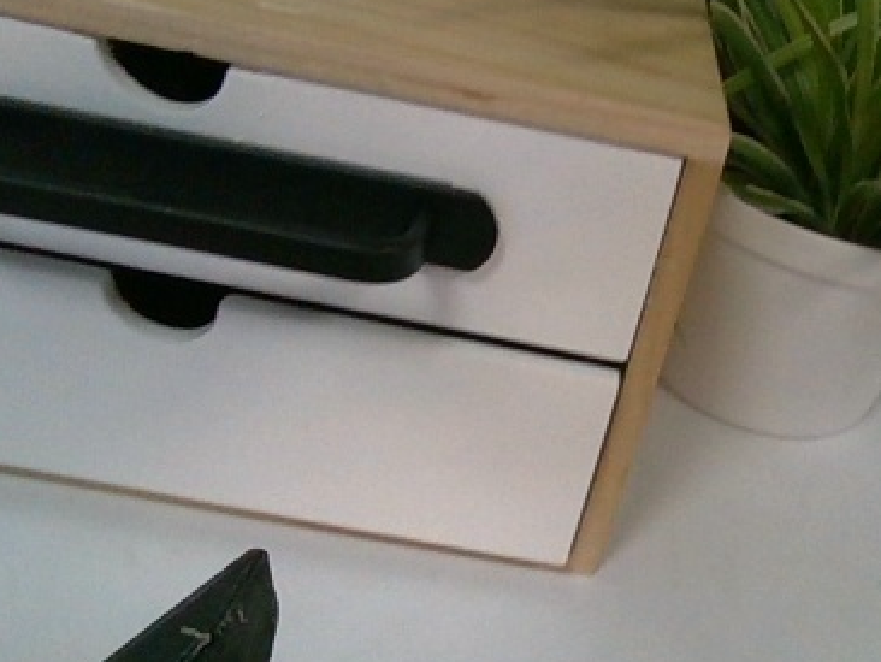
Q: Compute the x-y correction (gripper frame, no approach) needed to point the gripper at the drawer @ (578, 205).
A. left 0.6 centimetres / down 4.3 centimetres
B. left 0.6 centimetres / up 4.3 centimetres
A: A
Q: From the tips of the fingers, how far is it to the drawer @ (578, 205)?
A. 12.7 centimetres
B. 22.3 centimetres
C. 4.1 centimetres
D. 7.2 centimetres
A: B
